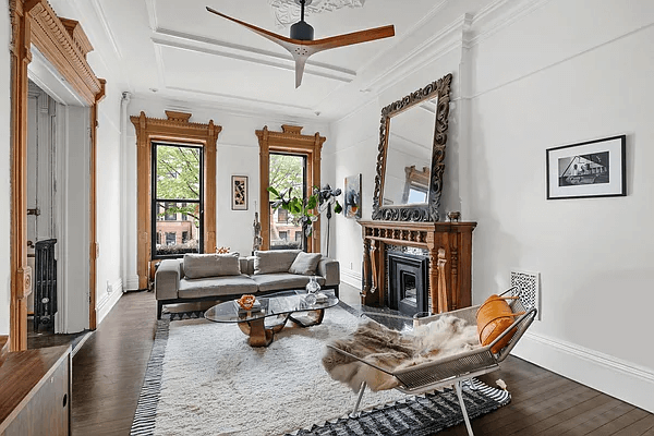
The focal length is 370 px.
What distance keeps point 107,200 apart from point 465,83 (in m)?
4.43

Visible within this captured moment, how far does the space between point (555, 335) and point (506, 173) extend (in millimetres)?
1410

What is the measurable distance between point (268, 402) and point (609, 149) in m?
2.86

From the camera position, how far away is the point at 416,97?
4.21 metres

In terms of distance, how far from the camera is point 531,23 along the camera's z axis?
3055 mm

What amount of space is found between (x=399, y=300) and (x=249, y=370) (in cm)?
237

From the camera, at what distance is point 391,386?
74.7 inches

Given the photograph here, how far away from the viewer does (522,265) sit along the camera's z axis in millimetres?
3164

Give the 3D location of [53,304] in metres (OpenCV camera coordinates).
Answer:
(-2.74, 0.87, 3.66)

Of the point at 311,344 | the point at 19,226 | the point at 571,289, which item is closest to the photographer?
the point at 19,226

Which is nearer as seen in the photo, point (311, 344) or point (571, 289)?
point (571, 289)

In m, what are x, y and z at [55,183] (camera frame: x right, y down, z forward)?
(-2.71, -0.34, 3.64)

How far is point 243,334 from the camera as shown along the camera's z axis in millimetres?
3689

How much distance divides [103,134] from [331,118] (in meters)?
3.98

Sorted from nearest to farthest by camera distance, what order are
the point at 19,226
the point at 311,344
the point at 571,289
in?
the point at 19,226
the point at 571,289
the point at 311,344

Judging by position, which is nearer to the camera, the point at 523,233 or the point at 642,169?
the point at 642,169

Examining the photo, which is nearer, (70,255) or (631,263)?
(631,263)

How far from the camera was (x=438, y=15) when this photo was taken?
348 cm

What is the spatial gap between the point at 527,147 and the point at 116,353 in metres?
3.99

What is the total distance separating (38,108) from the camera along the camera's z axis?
3844 millimetres

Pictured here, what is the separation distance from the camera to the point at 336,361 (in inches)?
82.0

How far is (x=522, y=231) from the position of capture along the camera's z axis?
317 cm

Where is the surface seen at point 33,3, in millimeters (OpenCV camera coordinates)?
(-1839, -1341, 2287)
